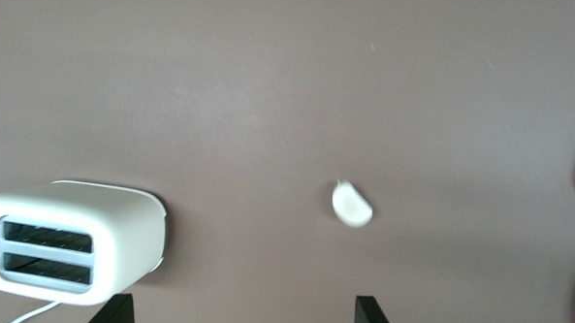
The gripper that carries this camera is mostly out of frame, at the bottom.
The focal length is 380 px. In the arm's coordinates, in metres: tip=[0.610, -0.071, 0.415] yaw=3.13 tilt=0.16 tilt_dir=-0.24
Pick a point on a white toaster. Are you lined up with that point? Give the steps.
White toaster: pixel (60, 240)
Spot straight below the gripper: (303, 201)
Offset right in the image ≈ -0.315 m
Offset up in the image ≈ -0.037 m
Image right, in the arm's axes = (cos(yaw), sin(yaw)) = (cos(3.13), sin(3.13)) = (-1.000, 0.012)
Image up, in the arm's axes = (-sin(yaw), cos(yaw)) = (-0.012, -1.000)
Move = offset right * image right + offset up * image up = -0.315 * (-1.000, 0.012) + (-0.037) * (-0.012, -1.000) = (0.315, 0.033) m
New position = tip + move = (0.610, -0.071) + (0.315, 0.033) = (0.925, -0.038) m
Distance to move = sqrt(0.315^2 + 0.033^2) = 0.317 m
Lined up (within 0.02 m)? 0.317 >= 0.02, so no
